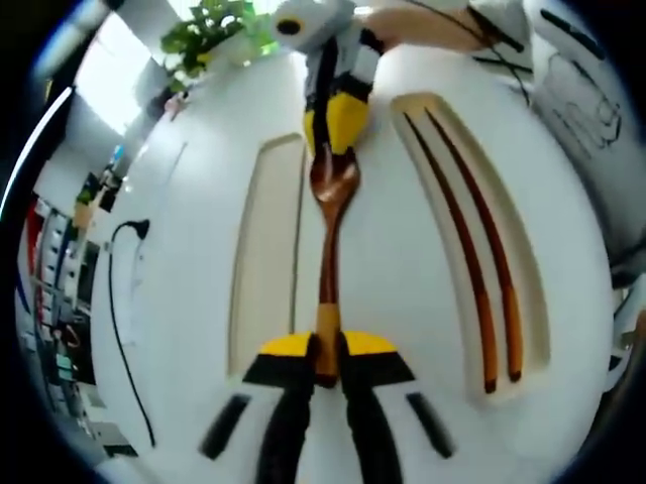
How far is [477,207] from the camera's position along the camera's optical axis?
0.391 ft

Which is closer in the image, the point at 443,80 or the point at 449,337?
the point at 449,337

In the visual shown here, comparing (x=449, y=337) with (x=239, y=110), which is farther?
(x=239, y=110)

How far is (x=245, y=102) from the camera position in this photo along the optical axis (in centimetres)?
30.1

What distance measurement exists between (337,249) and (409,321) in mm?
67

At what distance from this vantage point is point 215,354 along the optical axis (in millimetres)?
141

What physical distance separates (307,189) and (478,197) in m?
0.135

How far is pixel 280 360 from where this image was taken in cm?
7.5

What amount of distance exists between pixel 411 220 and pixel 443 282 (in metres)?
0.047

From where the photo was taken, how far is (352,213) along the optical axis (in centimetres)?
15.0

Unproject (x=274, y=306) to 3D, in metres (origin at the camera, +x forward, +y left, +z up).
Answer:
(0.141, 0.039, -0.047)

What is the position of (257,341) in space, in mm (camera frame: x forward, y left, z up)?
(134, 52, -74)

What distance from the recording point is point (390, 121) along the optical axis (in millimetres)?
174

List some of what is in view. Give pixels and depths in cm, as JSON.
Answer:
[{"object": "chopsticks", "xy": [485, 292], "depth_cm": 9.9}, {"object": "white cutlery case", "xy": [404, 304], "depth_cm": 11.7}, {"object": "wooden spoon", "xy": [330, 237], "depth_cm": 14.3}]

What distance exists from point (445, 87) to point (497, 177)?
0.152 m

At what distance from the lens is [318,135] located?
16.4cm

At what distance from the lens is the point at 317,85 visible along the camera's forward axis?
157 millimetres
